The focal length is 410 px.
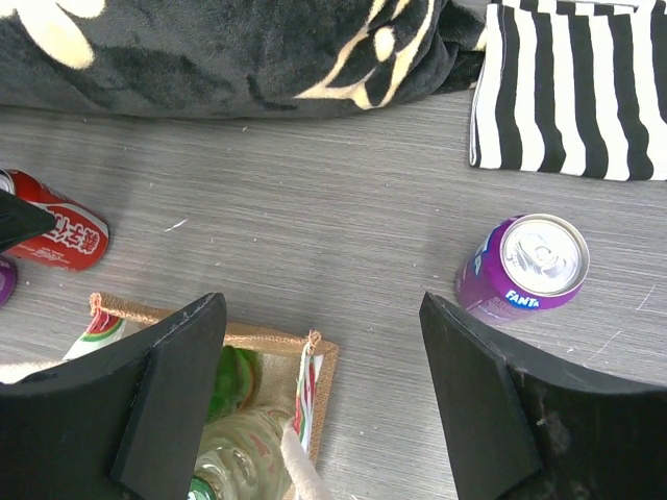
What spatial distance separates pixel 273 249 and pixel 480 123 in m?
0.23

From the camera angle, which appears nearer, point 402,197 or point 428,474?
point 428,474

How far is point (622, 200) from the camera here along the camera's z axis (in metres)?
0.37

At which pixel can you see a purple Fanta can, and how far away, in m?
(523, 267), 0.254 m

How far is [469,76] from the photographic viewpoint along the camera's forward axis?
0.41 metres

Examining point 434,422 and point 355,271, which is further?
point 355,271

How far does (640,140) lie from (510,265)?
0.24 m

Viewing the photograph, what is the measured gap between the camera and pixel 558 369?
0.08 meters

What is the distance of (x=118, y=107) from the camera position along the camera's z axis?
35.3 centimetres

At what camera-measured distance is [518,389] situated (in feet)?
0.24

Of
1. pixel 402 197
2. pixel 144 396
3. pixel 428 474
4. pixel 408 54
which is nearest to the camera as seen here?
pixel 144 396

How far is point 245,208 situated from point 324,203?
0.258ft

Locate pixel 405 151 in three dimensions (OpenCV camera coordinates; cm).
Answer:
(7.7, -10.2, 40.5)

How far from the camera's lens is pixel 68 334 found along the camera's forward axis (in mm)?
386

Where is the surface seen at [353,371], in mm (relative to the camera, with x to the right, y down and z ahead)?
(22, 101, 354)

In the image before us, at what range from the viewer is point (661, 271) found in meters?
0.35

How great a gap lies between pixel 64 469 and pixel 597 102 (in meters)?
0.48

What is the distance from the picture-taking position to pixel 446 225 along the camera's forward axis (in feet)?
1.25
